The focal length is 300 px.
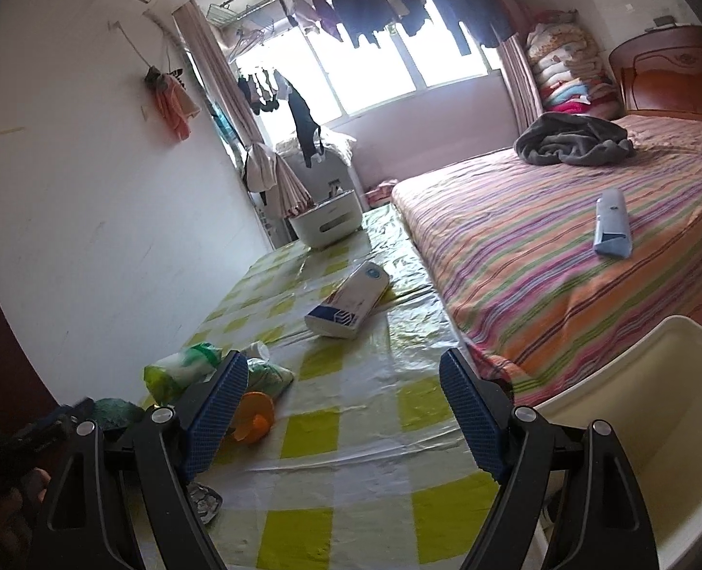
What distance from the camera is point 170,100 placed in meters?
0.94

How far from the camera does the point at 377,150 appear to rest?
2.48 metres

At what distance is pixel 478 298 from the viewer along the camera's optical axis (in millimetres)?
349

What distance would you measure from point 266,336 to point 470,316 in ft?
1.06

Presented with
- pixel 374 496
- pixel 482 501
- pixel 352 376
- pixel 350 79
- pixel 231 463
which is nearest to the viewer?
pixel 482 501

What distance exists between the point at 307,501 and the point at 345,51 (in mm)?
3004

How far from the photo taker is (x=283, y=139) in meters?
2.03

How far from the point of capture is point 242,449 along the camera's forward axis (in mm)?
251

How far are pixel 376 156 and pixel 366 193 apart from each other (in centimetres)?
43.3

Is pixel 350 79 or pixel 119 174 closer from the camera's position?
pixel 119 174

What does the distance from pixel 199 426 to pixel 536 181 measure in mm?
787

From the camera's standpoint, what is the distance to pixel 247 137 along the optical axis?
160.3cm

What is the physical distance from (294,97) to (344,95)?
32.92 inches

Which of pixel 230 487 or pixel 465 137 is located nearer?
pixel 230 487

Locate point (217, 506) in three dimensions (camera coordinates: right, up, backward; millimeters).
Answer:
(-115, -196, -185)

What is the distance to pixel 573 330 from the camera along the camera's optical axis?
22.5 centimetres

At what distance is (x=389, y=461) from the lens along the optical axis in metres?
0.19

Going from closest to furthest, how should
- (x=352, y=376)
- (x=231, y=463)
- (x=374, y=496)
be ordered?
(x=374, y=496), (x=231, y=463), (x=352, y=376)

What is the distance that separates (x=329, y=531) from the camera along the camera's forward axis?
148mm

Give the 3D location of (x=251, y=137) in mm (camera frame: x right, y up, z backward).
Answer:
(-618, 917, -1609)

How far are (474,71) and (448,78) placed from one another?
0.30 m

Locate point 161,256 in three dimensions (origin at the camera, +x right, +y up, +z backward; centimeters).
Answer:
(-64.1, 9.4, -85.4)

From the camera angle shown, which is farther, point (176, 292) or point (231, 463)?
point (176, 292)
